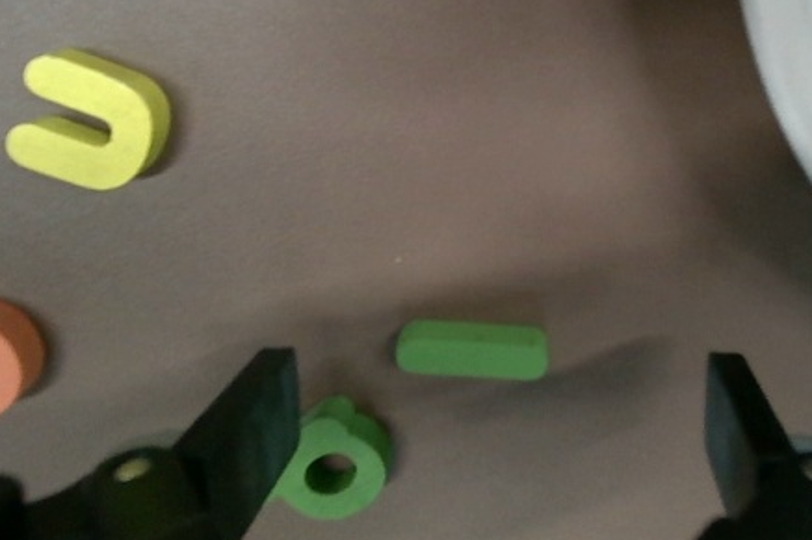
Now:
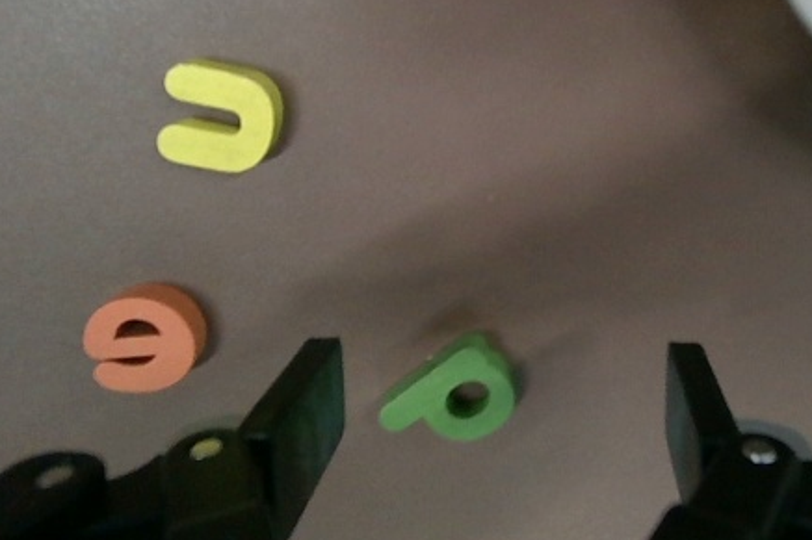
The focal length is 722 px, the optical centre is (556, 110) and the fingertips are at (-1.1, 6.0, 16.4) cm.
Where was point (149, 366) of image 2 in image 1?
out of view
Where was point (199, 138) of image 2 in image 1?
[58, 144]
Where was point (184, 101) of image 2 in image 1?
[46, 98]
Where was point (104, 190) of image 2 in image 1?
out of view
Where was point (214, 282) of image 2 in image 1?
[61, 306]
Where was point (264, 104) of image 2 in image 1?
[142, 117]
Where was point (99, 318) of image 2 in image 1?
out of view
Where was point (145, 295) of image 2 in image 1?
out of view
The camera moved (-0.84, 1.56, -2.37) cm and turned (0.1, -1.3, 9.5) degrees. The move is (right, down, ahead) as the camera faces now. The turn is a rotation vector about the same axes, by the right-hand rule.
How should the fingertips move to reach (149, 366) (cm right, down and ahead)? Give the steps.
Same point in image 1: out of view, so can't triangulate
Estimated depth ≈ 17.1 cm
Right of the camera ≈ -9.8 cm
Down from the camera ≈ 6.2 cm
From the fingertips = (right, down, depth) − fingertips = (-9.8, 6.2, 17.1) − (-1.1, 6.0, 16.4) = (-8.7, 0.2, 0.7) cm
If I closed now, would that point be between the fingertips? no
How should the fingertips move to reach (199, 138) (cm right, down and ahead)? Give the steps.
Same point in image 1: (58, 144)
Lens distortion: small
Without the rotation = (58, 144) rotated by (-0.1, 1.3, -9.5) degrees = (94, 224)
Parallax in x = 94 − 199 = -105 px
Pixels from centre = 94 − 556 = -462 px
Depth = (focal length × move right − pixels from centre × move ahead) / parallax = (722 × (-0.84) − (-462) × (-2.37)) / (-105) = (-606.48 − 1094.94) / (-105) = -1701.42 / (-105) = 16.2 cm
Right of the camera = (x − centre x) × depth / focal length = (199 − 556) × 16.2 / 722 = -8.0 cm
Down from the camera = (y − centre y) × depth / focal length = (138 − 110) × 16.2 / 722 = 0.6 cm
From the fingertips = (right, down, depth) − fingertips = (-8.0, 0.6, 16.2) − (-1.1, 6.0, 16.4) = (-6.9, -5.4, -0.2) cm
If I closed now, would that point be between the fingertips? no
